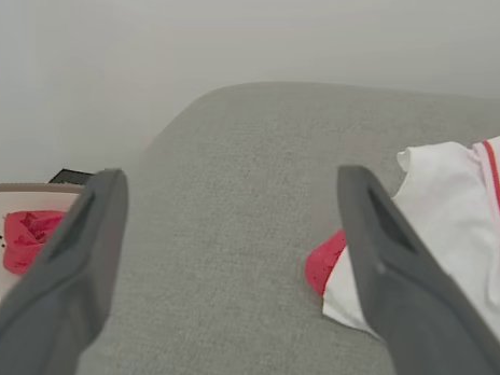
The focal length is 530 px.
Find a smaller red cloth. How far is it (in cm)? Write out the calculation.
Location: (29, 226)
Endpoints: (3, 263), (39, 210)
Size in the image = sqrt((39 - 3)^2 + (263 - 210)^2) = 64 px
Actual size: about 8.4 cm
Distance = focal length * actual size / size in the image = 530 * 8.4 / 64 = 69.6 cm
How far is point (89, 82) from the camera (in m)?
0.879
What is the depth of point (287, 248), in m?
0.339
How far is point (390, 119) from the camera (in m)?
0.470
